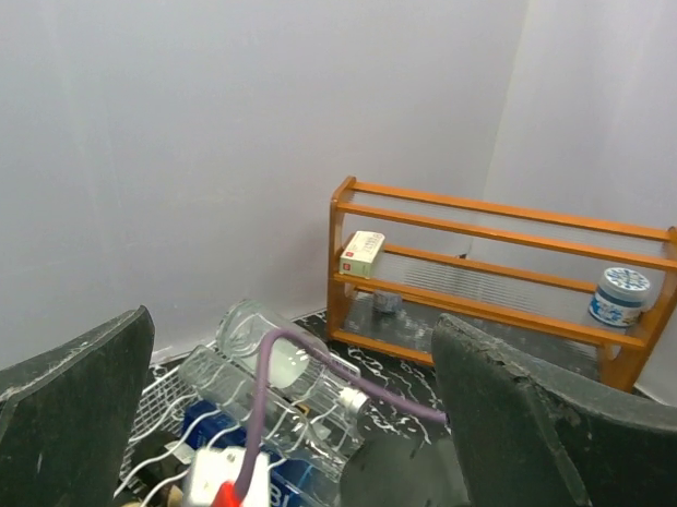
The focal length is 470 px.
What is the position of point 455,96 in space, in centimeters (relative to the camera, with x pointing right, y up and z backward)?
(23.0, 31.1, -96.2)

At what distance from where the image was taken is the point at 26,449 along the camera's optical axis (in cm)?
7.5

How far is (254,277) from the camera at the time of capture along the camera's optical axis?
0.90 m

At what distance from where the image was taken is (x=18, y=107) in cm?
57.8

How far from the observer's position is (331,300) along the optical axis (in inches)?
33.55

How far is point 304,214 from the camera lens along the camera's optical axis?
0.90 meters

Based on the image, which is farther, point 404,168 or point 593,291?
point 404,168

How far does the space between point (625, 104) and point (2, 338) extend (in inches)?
42.41

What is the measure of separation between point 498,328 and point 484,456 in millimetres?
909

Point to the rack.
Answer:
[169, 403]

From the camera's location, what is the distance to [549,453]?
8.1 cm

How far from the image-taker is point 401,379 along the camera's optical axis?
2.759 feet

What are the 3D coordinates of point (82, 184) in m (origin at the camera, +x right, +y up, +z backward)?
(-0.376, 0.101, -0.663)

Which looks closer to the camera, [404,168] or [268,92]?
[268,92]

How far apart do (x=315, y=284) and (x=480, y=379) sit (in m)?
0.89

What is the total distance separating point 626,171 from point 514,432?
0.89 meters

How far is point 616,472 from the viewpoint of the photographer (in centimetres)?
6.5

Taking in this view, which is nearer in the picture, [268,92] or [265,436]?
[265,436]
